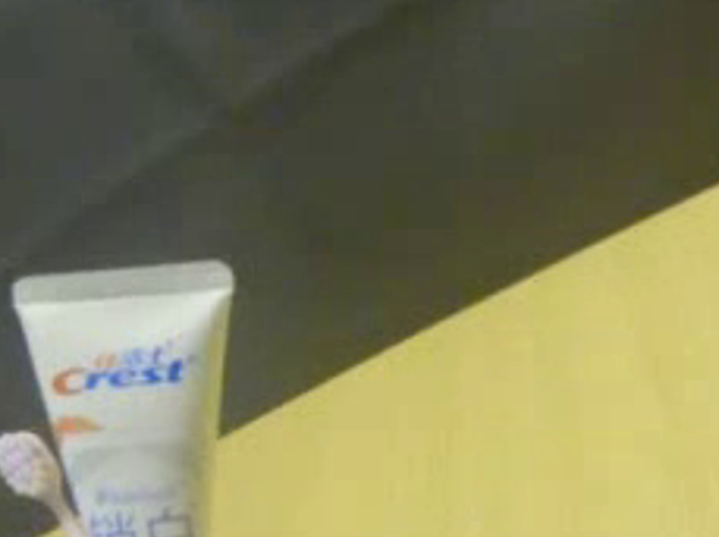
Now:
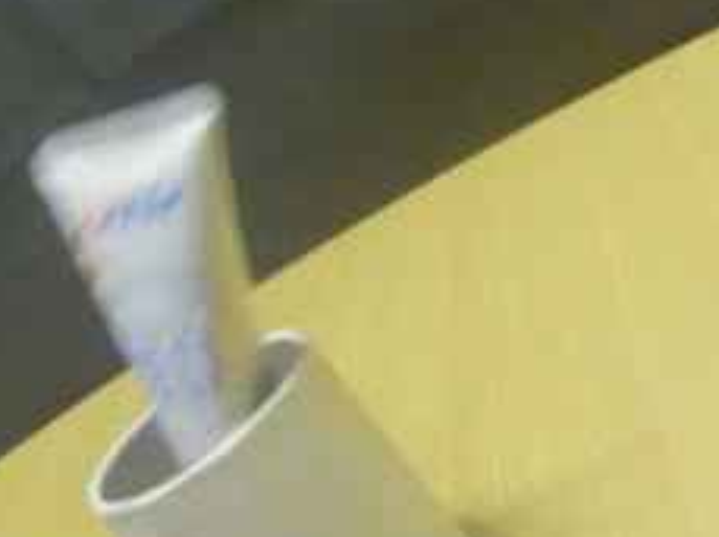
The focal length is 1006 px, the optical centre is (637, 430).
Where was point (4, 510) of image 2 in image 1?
out of view
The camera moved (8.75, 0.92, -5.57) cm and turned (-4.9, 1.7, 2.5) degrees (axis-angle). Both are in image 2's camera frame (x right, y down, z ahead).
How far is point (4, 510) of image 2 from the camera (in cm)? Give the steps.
In image 1: out of view, so can't triangulate
Depth: about 64.8 cm
